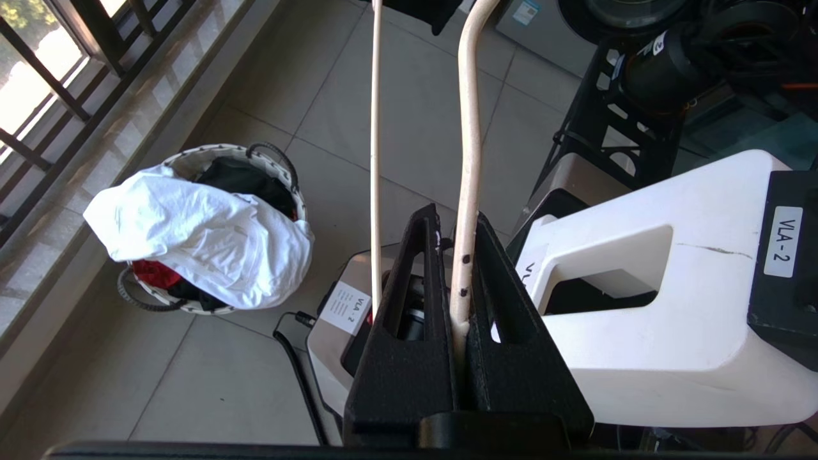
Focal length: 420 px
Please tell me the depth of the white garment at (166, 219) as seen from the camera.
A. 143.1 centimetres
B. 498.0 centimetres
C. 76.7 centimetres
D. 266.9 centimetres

C. 76.7 centimetres

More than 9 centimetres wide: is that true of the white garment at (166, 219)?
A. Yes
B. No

A. Yes

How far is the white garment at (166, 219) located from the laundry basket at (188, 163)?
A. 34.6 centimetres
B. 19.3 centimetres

B. 19.3 centimetres

